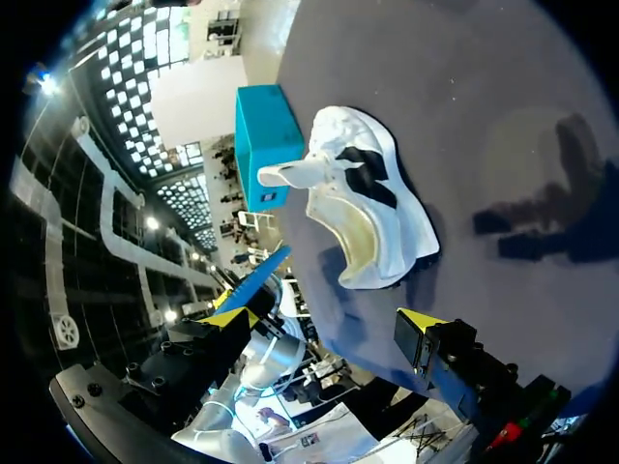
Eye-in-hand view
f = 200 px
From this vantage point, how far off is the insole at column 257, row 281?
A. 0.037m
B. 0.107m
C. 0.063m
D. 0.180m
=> D
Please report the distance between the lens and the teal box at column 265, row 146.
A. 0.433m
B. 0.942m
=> A
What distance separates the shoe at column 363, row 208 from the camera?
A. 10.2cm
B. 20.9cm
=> B
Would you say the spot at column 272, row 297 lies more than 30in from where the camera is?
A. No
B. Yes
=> A
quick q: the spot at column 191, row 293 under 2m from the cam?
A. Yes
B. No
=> B
